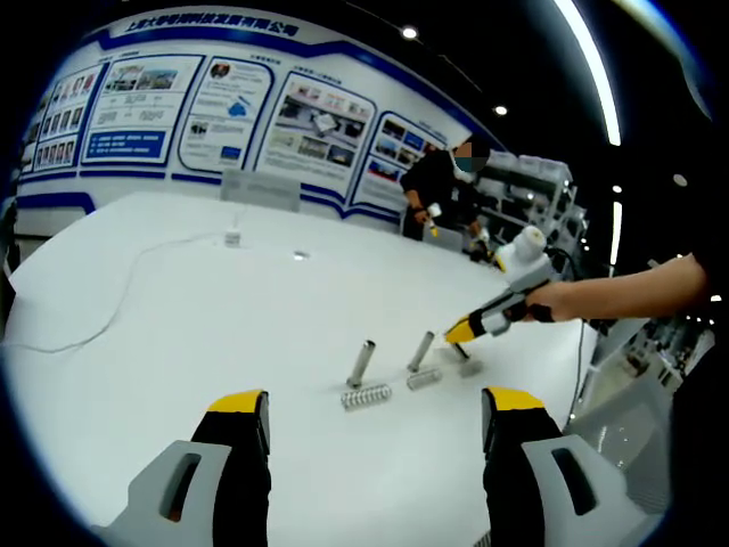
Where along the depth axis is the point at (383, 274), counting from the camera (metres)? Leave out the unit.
0.62

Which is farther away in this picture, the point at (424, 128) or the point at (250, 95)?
point at (424, 128)

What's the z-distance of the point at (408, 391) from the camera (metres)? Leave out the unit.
0.25

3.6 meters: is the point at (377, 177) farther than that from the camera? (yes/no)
no

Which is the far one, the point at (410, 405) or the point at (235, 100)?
point at (235, 100)

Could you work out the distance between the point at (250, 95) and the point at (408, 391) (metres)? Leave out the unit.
2.29

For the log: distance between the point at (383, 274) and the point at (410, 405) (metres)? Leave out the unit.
0.42

